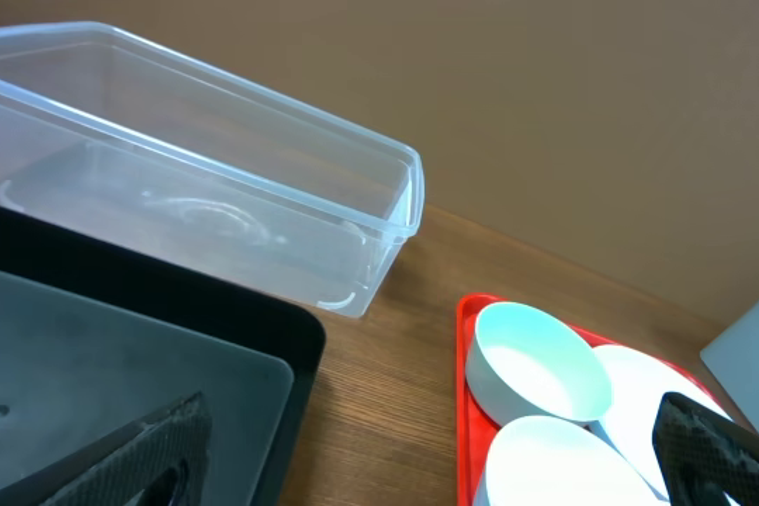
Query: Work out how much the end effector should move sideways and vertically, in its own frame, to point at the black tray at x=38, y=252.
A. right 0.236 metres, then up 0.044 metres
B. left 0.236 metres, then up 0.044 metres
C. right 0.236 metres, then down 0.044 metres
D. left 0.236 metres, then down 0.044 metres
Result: D. left 0.236 metres, then down 0.044 metres
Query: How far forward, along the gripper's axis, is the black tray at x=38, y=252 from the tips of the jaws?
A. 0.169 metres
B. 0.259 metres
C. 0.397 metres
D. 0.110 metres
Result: A. 0.169 metres
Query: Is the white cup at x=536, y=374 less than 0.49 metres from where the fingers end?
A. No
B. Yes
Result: B. Yes
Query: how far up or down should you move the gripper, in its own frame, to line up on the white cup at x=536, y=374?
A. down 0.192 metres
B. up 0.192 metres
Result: A. down 0.192 metres
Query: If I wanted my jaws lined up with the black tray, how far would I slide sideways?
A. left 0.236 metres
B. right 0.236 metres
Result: A. left 0.236 metres
